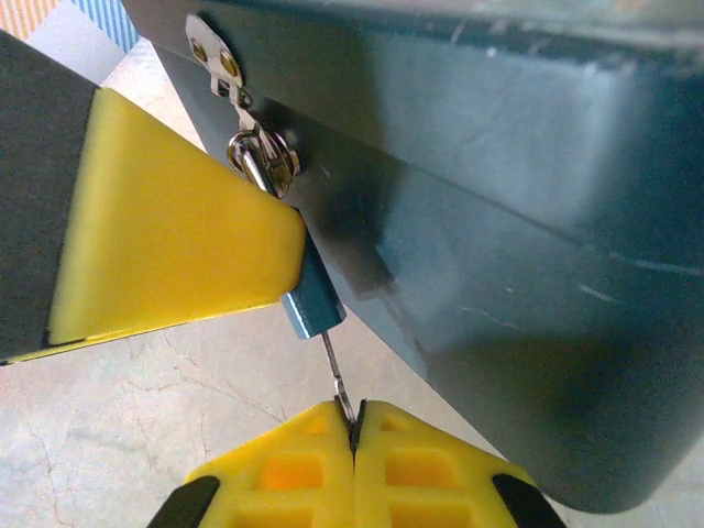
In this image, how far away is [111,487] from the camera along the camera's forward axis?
190mm

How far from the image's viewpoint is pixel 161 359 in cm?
21.5

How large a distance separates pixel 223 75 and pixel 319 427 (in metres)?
0.07

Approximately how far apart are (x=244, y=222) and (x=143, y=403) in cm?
17.4

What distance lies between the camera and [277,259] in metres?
0.08

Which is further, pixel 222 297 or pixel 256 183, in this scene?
pixel 256 183

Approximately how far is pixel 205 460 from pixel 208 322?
2.52 inches

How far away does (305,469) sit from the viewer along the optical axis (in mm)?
71

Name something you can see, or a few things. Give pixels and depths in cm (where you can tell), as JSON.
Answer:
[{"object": "padlock", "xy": [312, 306], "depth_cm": 8.1}, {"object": "key", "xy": [337, 374]}]

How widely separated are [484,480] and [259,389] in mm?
127

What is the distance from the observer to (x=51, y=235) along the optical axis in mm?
55

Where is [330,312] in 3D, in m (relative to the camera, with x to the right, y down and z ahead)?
(-0.003, 0.009, 0.082)

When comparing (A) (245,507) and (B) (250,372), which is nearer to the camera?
(A) (245,507)

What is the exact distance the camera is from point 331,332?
16.9cm

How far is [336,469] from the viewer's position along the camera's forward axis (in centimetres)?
6.5

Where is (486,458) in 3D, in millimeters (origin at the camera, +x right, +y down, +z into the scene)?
(22, 30, 68)

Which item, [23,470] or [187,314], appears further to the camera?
[23,470]

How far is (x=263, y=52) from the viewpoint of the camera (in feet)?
0.22
